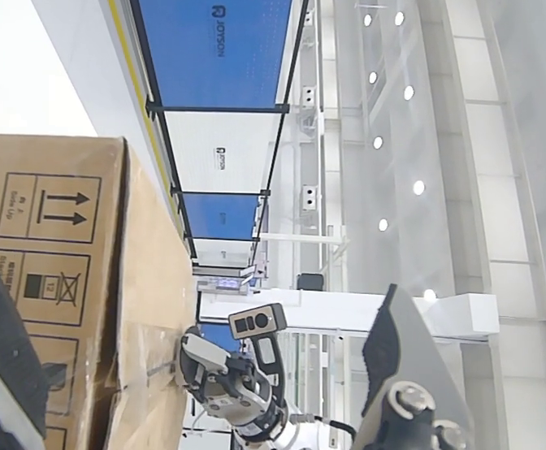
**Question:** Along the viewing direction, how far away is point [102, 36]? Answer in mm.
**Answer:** 2106 mm

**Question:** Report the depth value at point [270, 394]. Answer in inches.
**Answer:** 16 in

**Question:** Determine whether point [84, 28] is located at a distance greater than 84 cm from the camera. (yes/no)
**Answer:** Yes

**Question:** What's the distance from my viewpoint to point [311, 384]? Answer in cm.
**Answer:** 689 cm

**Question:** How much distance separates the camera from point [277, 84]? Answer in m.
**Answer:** 2.98 m

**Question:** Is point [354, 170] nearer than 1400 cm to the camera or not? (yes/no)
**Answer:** Yes

